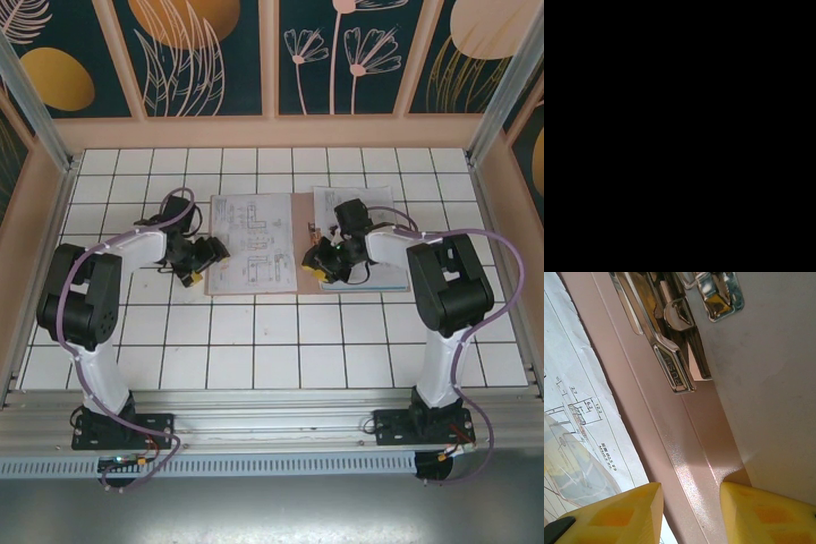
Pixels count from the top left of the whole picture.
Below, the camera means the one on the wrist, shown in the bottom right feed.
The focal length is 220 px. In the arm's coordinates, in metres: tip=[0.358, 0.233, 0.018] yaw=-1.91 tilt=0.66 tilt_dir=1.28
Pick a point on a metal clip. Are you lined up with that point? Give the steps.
Metal clip: pixel (678, 340)
Going straight down, the gripper lands at: (700, 485)
Error right in the picture ≈ -0.006 m
Error up in the picture ≈ 0.062 m
Picture right, in the arm's axes = (cos(yaw), sin(yaw)) = (cos(-1.91), sin(-1.91)) = (-0.333, -0.943)
Picture up, in the arm's axes = (-sin(yaw), cos(yaw)) = (0.943, -0.333)
Move = error right × picture right + error up × picture up = -0.006 × (-0.333, -0.943) + 0.062 × (0.943, -0.333) = (0.060, -0.015) m
Goal = tip + move = (0.358, 0.233) + (0.060, -0.015) = (0.418, 0.218) m
Distance to move = √(0.060² + (-0.015)²) = 0.062 m
Lined up (within 0.02 m)? 0.062 ≥ 0.02, so no
